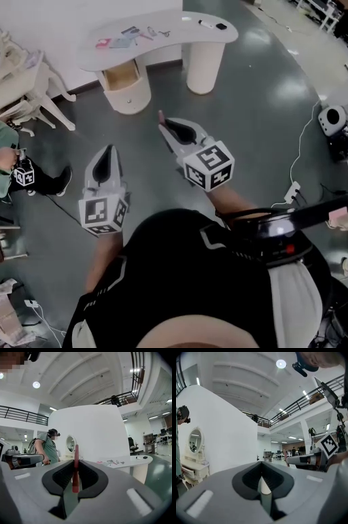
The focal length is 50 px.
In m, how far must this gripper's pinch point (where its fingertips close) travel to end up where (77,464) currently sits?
0.011

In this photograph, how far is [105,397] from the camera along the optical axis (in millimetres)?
4470

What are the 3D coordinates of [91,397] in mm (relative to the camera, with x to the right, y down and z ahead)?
(736, -4287, 4570)

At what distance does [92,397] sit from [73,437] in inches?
207.79

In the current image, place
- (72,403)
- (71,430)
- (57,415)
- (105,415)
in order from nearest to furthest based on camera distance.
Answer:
(105,415)
(71,430)
(57,415)
(72,403)

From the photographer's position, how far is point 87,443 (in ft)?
4.860

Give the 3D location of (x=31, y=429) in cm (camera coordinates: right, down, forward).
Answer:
(-331.4, -49.8, 203.9)

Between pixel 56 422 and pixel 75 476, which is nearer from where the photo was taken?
pixel 75 476

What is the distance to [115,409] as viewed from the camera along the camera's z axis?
1150 mm

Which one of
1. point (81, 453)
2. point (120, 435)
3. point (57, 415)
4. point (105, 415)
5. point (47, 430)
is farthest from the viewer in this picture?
point (47, 430)

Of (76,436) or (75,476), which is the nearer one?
(75,476)

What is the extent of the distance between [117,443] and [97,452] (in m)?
0.529

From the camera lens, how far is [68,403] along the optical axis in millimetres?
4822

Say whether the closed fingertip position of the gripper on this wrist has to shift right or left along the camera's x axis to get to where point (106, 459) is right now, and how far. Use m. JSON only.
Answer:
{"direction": "right", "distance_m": 0.505}

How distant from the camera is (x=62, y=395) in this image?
12.414 feet

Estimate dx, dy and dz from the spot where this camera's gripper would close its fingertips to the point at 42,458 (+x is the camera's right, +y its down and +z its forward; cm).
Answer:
(-12.2, 2.3, 2.3)

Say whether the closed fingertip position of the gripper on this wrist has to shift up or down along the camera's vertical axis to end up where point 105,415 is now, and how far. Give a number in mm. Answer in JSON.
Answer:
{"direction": "up", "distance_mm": 623}

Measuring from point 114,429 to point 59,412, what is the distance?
8.705ft

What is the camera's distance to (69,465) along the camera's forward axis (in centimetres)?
8.6

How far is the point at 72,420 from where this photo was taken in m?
1.811

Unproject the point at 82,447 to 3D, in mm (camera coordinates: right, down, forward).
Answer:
(-95, 287, 1560)

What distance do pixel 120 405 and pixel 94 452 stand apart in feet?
10.181

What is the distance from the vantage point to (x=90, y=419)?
4.824 feet

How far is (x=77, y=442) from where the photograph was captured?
1.675 meters

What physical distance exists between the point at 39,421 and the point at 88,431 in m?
3.679

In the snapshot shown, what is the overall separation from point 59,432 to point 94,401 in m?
5.442

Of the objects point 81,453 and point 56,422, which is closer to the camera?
point 81,453
